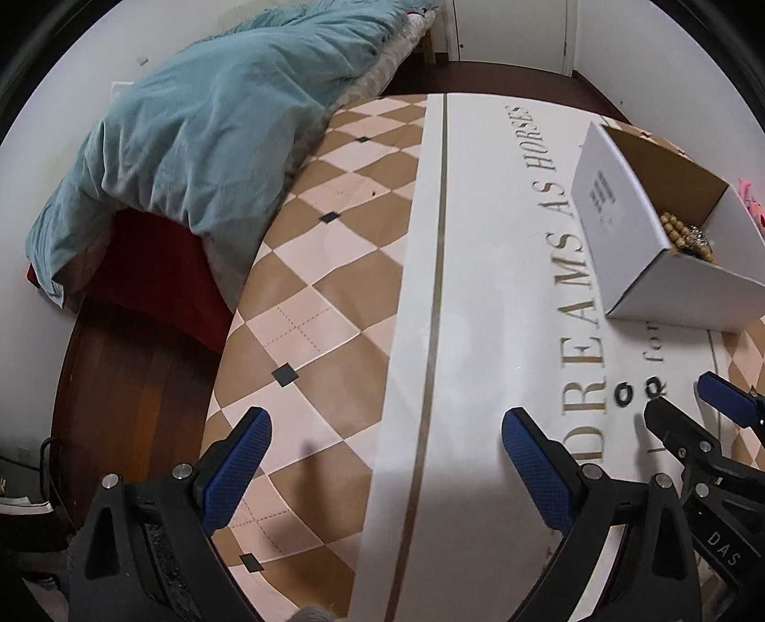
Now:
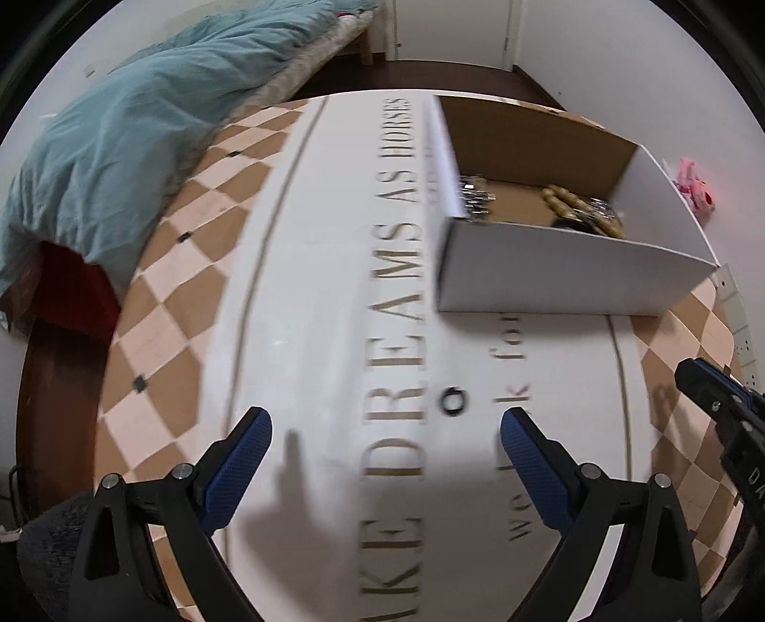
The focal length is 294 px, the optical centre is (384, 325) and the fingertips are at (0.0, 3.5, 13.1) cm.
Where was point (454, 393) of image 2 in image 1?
[624, 387]
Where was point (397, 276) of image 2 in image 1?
[573, 283]
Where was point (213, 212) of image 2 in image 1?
[362, 195]
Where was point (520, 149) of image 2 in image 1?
[648, 179]
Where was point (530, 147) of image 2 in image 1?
[655, 178]
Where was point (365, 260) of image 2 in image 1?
[545, 265]
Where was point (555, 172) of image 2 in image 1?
[666, 200]
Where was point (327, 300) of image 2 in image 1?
[519, 299]
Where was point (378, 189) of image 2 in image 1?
[537, 198]
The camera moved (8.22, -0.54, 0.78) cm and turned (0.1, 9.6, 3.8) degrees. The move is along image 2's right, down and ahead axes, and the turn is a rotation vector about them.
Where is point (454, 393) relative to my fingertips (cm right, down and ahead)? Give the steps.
Same point in image 1: (624, 387)
Lens distortion: too large to triangulate
Depth ≈ 13.7 cm
Right of the camera ≈ 3.4 cm
Down from the camera ≈ 3.3 cm
From the fingertips = (right, down, depth) - fingertips = (3.4, 3.3, 13.7) - (0.0, 3.5, 13.1) = (3.4, -0.2, 0.6) cm
Would closing now pinch that exact spot? maybe
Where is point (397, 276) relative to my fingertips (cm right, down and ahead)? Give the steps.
Same point in image 1: (573, 283)
Lens distortion: too large to triangulate
Depth ≈ 16.6 cm
Right of the camera = (x - centre x) * depth / focal length = (397 - 384) * 16.6 / 294 = 0.7 cm
Down from the camera = (y - centre y) * depth / focal length = (276 - 325) * 16.6 / 294 = -2.8 cm
From the fingertips = (right, down, depth) - fingertips = (0.7, -2.8, 16.6) - (0.0, 3.5, 13.1) = (0.7, -6.3, 3.5) cm
Would closing now pinch that exact spot? no
